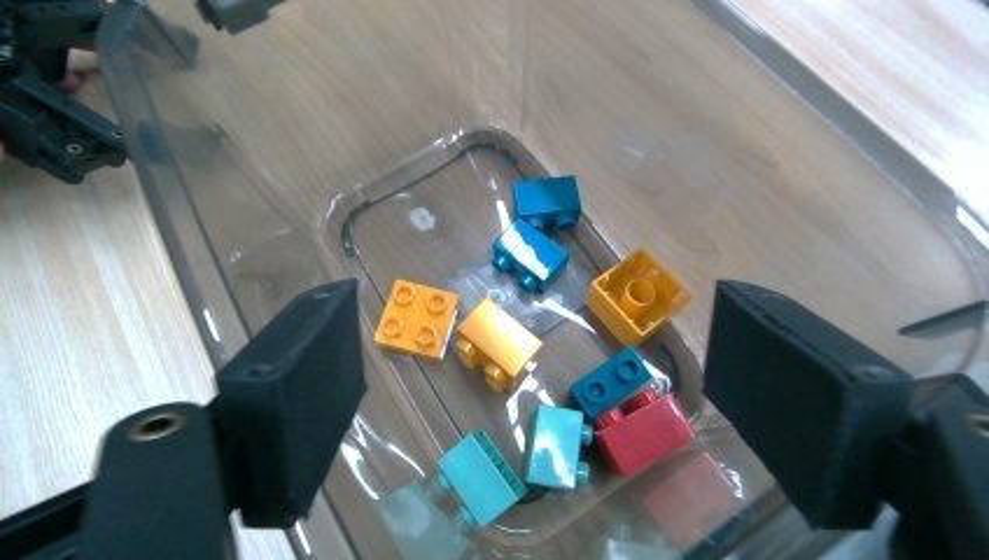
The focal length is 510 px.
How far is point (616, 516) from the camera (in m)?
0.210
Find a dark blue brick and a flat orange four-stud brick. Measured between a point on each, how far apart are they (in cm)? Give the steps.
Dark blue brick: pixel (612, 383), depth ≈ 20.7 cm
Flat orange four-stud brick: pixel (416, 318), depth ≈ 23.3 cm
Offset across the image ≈ 8.7 cm
Depth offset = 23.3 - 20.7 = 2.6 cm
Distance = √(offset across the image² + depth offset²) = √(8.7² + 2.6²) = 9.1 cm
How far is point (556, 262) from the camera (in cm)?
24.0
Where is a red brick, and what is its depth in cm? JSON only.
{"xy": [644, 428], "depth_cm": 19.0}
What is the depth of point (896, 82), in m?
0.291
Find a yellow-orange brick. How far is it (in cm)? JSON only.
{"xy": [637, 292], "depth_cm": 23.1}
